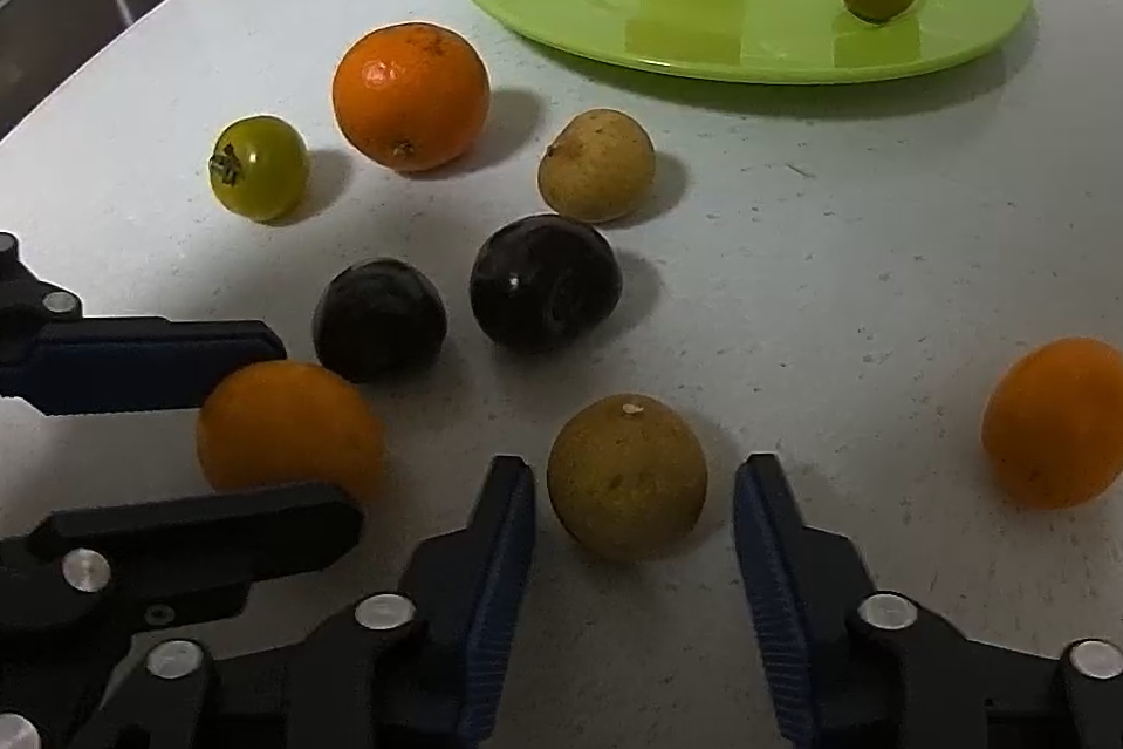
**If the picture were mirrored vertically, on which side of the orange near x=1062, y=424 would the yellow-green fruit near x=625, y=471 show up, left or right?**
left

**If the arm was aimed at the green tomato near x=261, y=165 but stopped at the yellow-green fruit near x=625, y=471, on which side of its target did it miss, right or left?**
right

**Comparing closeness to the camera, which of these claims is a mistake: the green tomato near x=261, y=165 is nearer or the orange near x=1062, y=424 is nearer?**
the green tomato is nearer

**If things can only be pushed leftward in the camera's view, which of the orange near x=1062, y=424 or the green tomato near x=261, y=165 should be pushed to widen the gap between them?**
the green tomato

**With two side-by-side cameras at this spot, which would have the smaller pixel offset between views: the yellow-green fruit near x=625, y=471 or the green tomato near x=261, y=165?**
the green tomato

